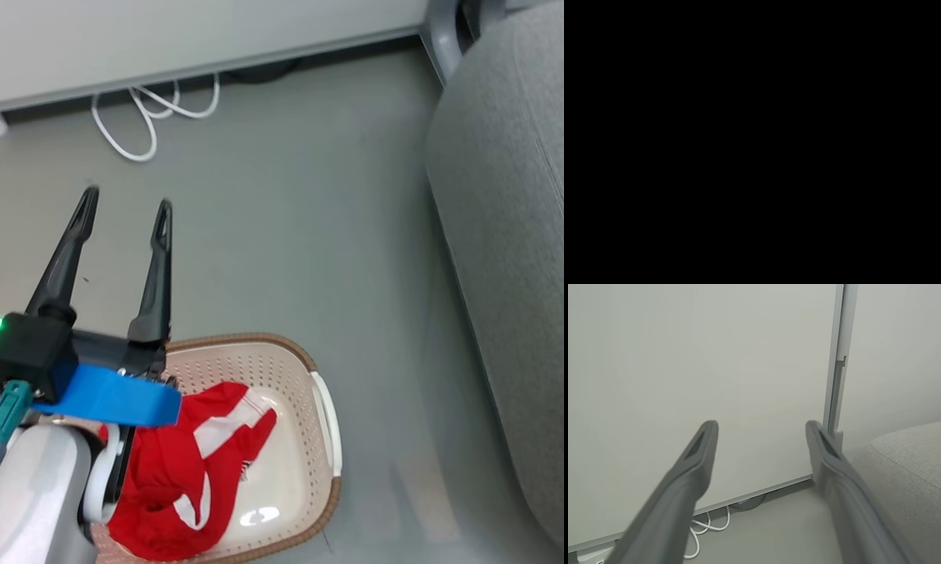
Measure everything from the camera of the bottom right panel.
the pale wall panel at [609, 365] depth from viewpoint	50.2 centimetres
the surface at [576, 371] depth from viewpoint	48.4 centimetres
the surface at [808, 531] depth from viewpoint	73.1 centimetres
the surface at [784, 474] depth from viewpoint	81.0 centimetres
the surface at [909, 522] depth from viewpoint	41.2 centimetres
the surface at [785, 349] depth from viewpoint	63.7 centimetres
